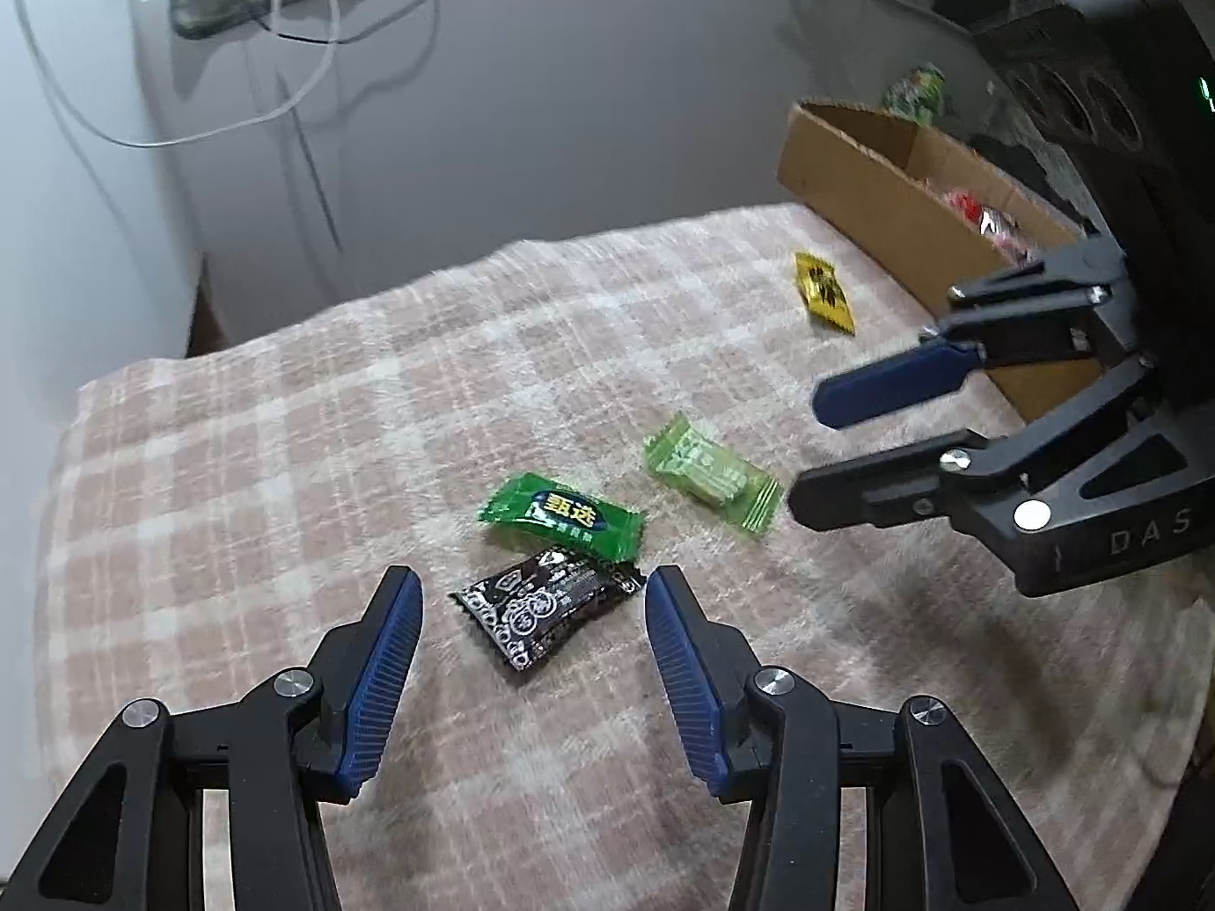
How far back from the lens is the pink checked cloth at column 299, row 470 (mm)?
172 mm
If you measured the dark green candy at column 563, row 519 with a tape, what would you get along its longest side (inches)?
1.8 in
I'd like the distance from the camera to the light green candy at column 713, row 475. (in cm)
16.8 cm
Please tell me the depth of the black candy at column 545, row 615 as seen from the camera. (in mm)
134 mm
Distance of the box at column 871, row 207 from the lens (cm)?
24.0 cm
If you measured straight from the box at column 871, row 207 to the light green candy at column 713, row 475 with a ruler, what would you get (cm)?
20.7 cm
